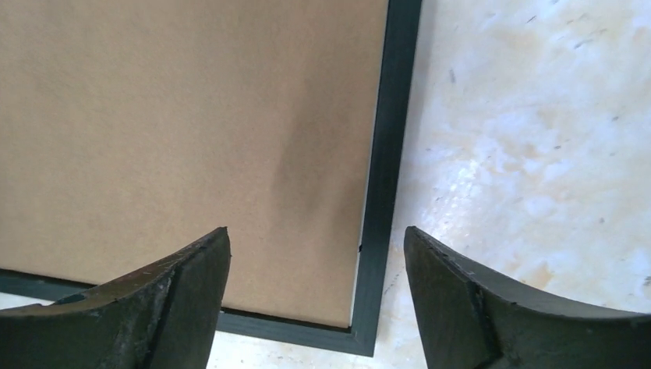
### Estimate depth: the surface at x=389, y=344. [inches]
about 8.5in

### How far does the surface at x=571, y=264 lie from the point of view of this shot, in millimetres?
about 188mm

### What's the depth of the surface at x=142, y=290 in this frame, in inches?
about 3.1in

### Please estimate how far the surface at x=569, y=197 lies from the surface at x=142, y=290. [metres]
about 0.203m

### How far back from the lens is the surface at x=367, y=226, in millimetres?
about 196mm

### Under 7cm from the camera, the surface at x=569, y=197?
no

